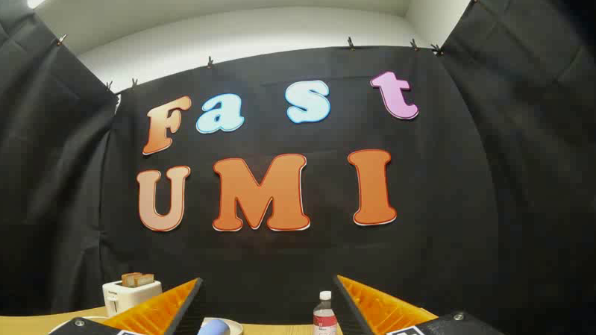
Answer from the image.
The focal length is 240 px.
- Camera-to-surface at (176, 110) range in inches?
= 40.5
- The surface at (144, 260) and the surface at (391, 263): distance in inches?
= 36.3
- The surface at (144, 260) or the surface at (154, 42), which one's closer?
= surface at (144, 260)
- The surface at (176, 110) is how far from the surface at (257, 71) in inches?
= 17.4
